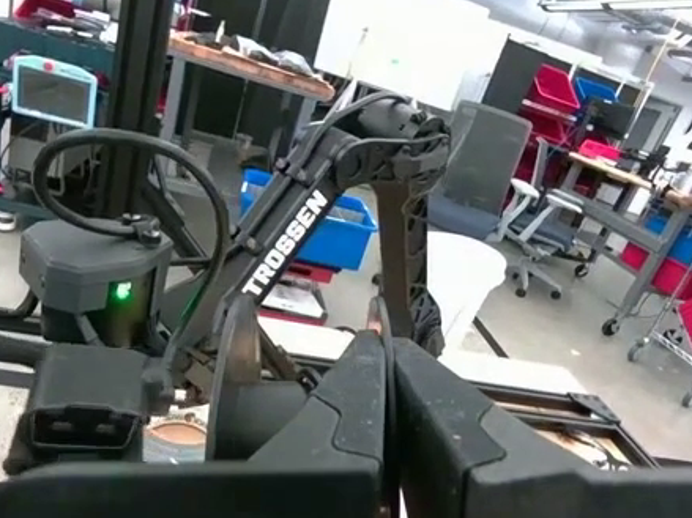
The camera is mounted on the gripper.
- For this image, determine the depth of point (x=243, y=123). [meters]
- From the lens, point (x=243, y=123) is about 3.43 metres away.
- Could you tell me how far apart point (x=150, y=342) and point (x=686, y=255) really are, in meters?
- Measured in 3D, the distance from point (x=150, y=342) to point (x=686, y=255) is 3.60 metres.
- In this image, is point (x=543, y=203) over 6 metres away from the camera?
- No.
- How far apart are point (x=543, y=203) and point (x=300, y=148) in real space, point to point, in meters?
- Measured in 3D, the distance from point (x=543, y=203) to point (x=300, y=148) is 3.59 metres.
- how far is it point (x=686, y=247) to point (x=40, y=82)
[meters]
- Point (x=40, y=82) lies at a distance from point (x=686, y=247) of about 3.56 metres.
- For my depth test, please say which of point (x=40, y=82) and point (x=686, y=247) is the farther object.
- In this photo, of point (x=40, y=82) and point (x=686, y=247), the more distant one is point (x=686, y=247).
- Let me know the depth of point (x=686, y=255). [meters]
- The camera is separated from point (x=686, y=255) by 3.15 metres.
